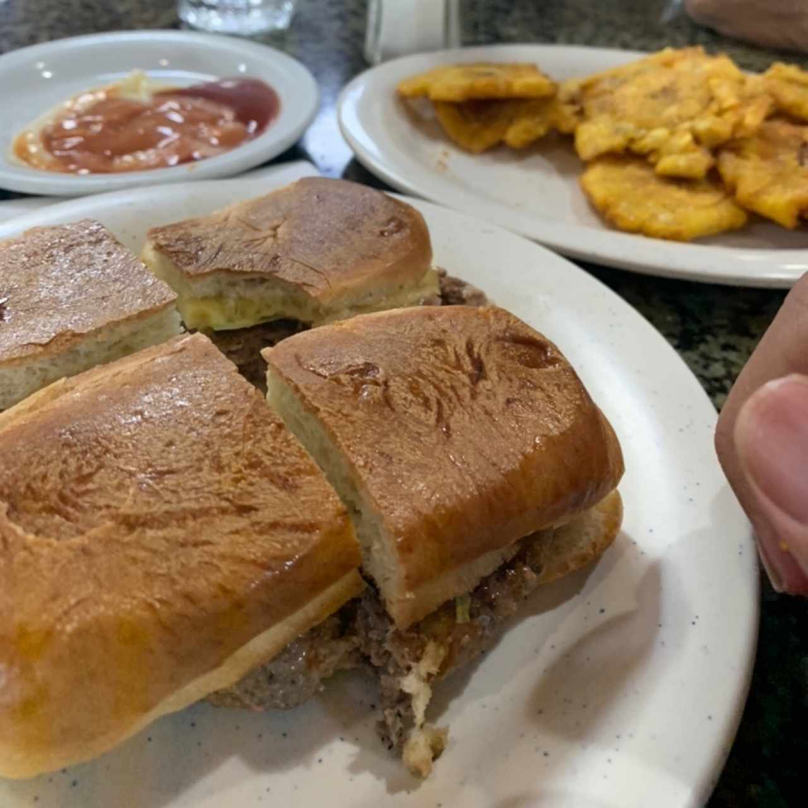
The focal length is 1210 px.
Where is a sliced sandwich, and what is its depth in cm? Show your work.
Pixel: (449, 480)
Endpoints: (429, 308), (429, 767)
Span in the image = 767 - 308 = 459 px
Actual span ≈ 10.8 cm
Distance from the camera = focal length × actual span / span in the image = 1210 × 10.8 / 459 = 28.5 cm
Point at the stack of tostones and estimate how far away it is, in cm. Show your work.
Pixel: (487, 103)
Endpoints: (398, 91), (555, 112)
Span in the image = √((555 - 398)² + (112 - 91)²) = 158 px
Actual span ≈ 6.6 cm
Distance from the camera = focal length × actual span / span in the image = 1210 × 6.6 / 158 = 50.5 cm
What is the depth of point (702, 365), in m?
0.378
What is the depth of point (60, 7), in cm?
67.4
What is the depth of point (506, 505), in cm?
27.8
